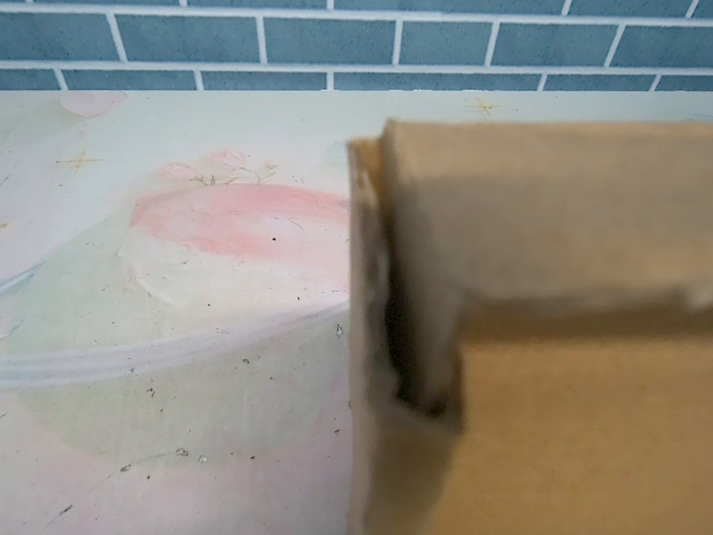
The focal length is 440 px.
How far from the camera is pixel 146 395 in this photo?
0.633ft

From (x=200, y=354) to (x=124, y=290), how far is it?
6.4cm

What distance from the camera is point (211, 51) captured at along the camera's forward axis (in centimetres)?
45.0

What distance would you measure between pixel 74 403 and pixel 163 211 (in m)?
0.137

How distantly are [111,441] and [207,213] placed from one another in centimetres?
15.3

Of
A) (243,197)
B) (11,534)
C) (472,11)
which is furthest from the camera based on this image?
(472,11)

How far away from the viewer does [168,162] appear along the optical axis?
1.117 ft

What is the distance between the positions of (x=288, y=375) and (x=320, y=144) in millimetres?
213

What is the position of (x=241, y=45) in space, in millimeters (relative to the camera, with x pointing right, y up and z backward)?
(-107, 186, -450)

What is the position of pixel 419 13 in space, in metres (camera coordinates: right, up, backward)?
(0.058, 0.211, -0.448)

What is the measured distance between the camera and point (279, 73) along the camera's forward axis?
46.5cm

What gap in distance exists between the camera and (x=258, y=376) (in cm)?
20.2

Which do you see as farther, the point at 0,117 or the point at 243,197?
the point at 0,117

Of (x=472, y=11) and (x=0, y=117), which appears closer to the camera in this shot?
(x=0, y=117)

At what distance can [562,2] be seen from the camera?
0.454 meters

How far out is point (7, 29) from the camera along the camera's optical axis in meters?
0.424

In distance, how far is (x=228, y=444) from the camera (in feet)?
0.579

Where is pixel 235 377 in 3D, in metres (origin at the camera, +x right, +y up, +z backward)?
(-0.056, -0.049, -0.201)

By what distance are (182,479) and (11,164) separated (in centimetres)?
27.9

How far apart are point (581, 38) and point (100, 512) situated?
0.534 m

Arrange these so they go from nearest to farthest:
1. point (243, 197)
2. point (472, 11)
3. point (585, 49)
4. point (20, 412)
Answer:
point (20, 412), point (243, 197), point (472, 11), point (585, 49)

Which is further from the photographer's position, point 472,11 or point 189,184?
point 472,11

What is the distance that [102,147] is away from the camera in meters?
0.351
